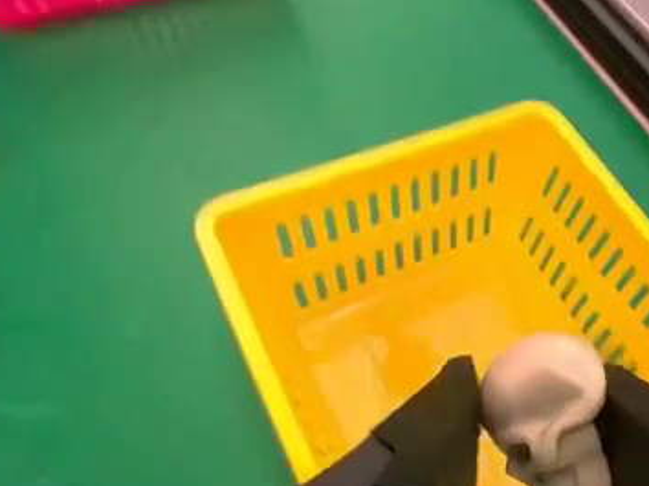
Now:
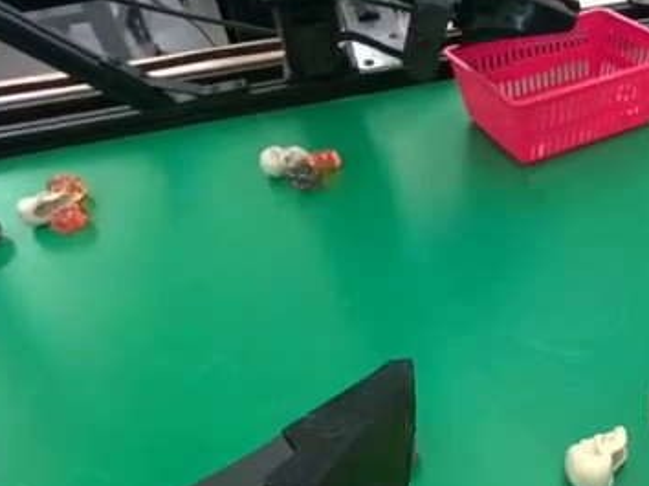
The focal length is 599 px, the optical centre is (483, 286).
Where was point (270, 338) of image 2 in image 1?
out of view
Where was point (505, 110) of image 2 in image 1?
out of view
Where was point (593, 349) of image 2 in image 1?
[69, 396]
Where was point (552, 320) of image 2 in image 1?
[8, 342]
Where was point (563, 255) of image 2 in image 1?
[62, 207]
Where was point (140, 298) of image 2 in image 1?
out of view
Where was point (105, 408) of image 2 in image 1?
out of view
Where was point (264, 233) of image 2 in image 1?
out of view
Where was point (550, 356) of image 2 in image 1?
out of view
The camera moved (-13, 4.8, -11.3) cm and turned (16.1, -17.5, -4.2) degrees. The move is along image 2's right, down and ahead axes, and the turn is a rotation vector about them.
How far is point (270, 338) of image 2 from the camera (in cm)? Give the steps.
In image 1: out of view, so can't triangulate
Estimated depth ~ 32.7 cm
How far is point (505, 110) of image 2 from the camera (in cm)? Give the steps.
In image 1: out of view, so can't triangulate
Estimated depth ~ 40.8 cm
